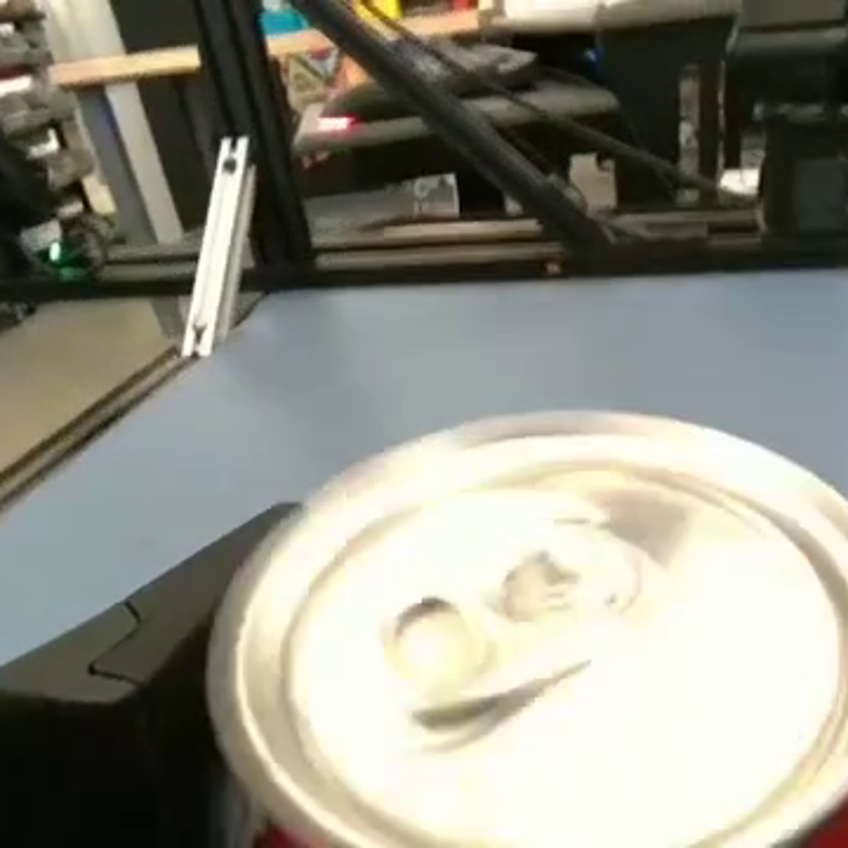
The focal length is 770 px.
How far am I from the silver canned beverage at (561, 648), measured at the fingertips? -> 4.0 centimeters
